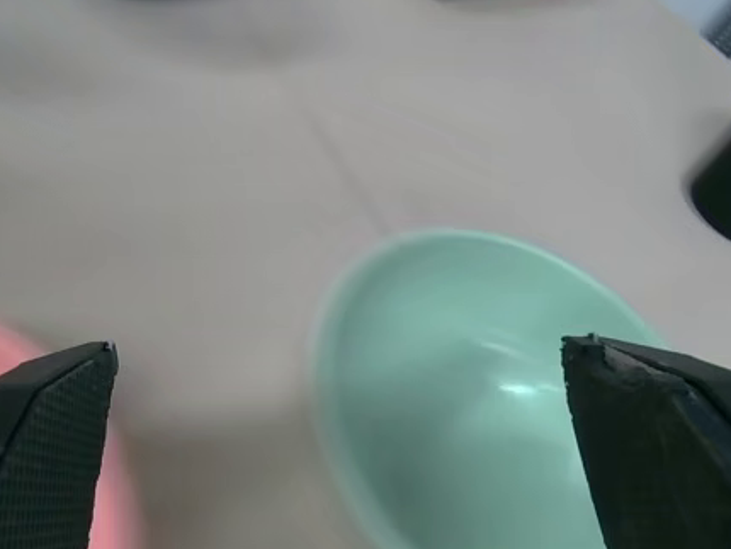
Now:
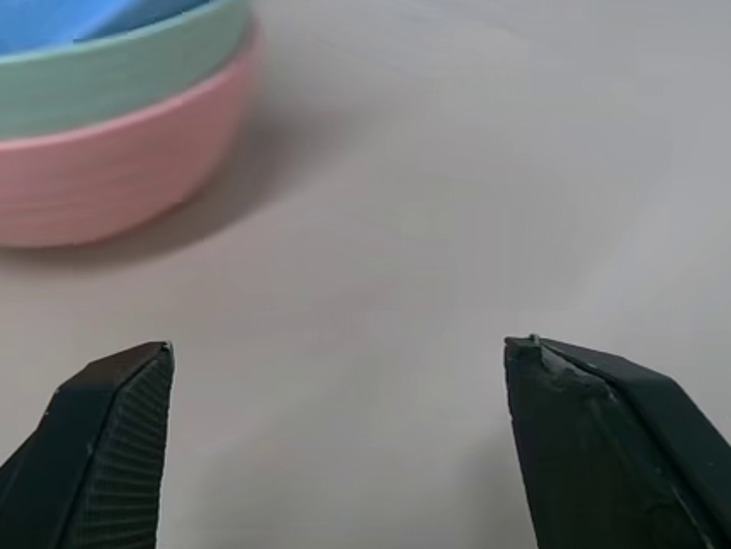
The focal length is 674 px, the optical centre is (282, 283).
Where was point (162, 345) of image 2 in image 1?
on the gripper
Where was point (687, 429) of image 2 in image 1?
on the gripper
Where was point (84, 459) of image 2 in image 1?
on the gripper
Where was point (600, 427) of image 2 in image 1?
on the gripper
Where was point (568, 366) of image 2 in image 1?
on the gripper
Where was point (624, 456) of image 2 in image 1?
on the gripper
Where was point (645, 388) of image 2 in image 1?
on the gripper
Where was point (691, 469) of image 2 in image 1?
on the gripper
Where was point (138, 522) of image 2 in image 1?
on the gripper
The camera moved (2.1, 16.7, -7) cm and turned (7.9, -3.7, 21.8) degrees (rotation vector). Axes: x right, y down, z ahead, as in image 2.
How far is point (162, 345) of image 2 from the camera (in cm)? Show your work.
Same point in image 1: it moves with the camera, so can't triangulate
Estimated depth ≈ 9.7 cm
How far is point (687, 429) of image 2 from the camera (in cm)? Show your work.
Same point in image 1: it moves with the camera, so can't triangulate
Estimated depth ≈ 6.7 cm
